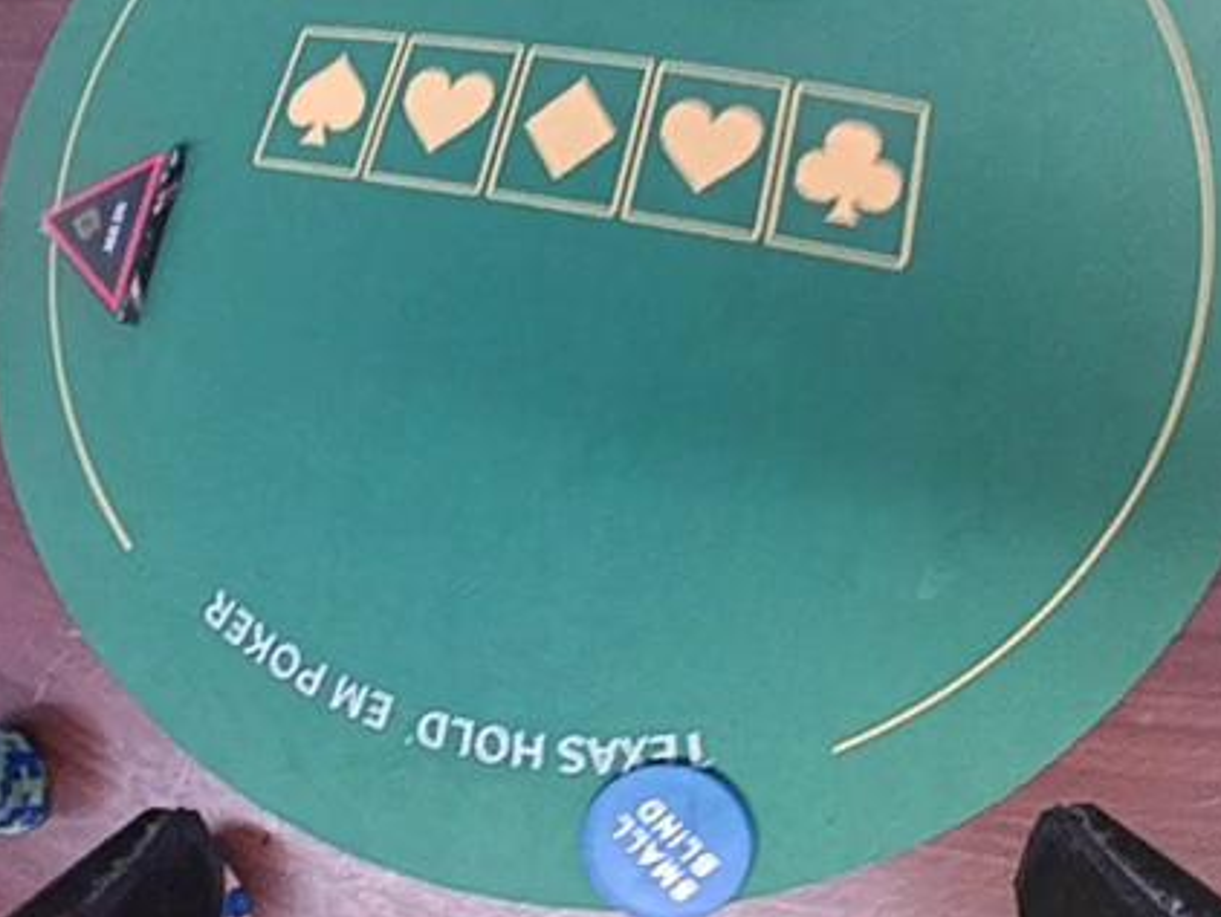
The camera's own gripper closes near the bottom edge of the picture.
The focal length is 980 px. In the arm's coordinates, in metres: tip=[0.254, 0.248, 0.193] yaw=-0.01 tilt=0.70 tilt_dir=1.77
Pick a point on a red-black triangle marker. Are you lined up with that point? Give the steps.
Red-black triangle marker: pixel (105, 229)
Where the gripper would land if it went straight down: (730, 721)
Offset right in the image ~ -0.214 m
Offset up in the image ~ 0.163 m
Image right, in the arm's axes = (cos(yaw), sin(yaw)) = (cos(-0.01), sin(-0.01)) = (1.000, -0.010)
Image up, in the arm's axes = (-sin(yaw), cos(yaw)) = (0.010, 1.000)
Move = offset right * image right + offset up * image up = -0.214 * (1.000, -0.010) + 0.163 * (0.010, 1.000) = (-0.212, 0.165) m
Goal = tip + move = (0.254, 0.248) + (-0.212, 0.165) = (0.042, 0.413) m
Distance to move = sqrt((-0.212)**2 + 0.165**2) = 0.269 m
Lined up (within 0.02 m)? 0.269 >= 0.02, so no
